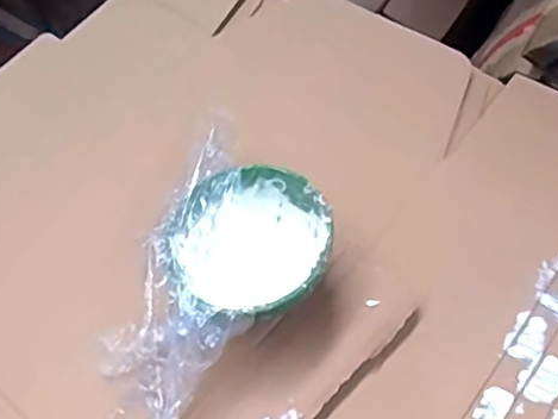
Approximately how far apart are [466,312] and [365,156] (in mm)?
179

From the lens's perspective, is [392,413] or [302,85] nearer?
[392,413]

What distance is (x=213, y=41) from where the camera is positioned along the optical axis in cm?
74.5

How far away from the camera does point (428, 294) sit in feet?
1.84

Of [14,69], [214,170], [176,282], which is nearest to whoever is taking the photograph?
[176,282]

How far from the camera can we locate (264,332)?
55.0 centimetres

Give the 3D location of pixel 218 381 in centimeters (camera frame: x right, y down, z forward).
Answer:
(-4.8, 13.6, 53.4)

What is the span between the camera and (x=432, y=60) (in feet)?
2.37

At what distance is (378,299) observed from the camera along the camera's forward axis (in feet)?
1.82

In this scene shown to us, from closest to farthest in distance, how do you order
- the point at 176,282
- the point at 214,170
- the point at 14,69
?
the point at 176,282, the point at 214,170, the point at 14,69

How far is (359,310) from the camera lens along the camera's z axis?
0.55 meters

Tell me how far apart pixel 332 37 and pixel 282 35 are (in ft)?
0.18

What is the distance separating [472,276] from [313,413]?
17.7 centimetres

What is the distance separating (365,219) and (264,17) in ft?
0.98

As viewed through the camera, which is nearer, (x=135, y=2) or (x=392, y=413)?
(x=392, y=413)

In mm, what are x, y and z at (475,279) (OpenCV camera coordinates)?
(163, 58, 568)

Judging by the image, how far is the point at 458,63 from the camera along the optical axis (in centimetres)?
71.5

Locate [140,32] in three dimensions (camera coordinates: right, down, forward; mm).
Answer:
(-149, -191, 728)

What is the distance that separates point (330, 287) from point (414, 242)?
8.7 cm

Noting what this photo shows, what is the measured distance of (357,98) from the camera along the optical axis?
700mm

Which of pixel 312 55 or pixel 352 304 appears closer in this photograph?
pixel 352 304

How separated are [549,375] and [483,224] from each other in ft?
0.45

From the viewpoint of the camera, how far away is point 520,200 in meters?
0.61
